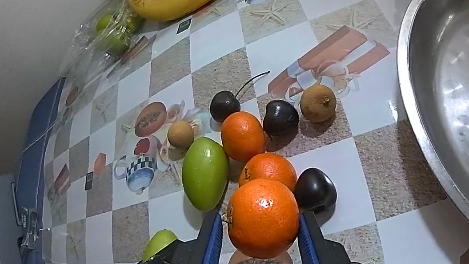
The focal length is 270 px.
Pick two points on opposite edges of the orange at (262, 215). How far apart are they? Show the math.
True size ≈ 3.7 cm
Opposite edges: (262, 179), (262, 258)
Size in the image = 258 - 179 = 79 px
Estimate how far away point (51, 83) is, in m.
0.558
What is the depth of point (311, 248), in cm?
9.2
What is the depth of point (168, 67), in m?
0.306
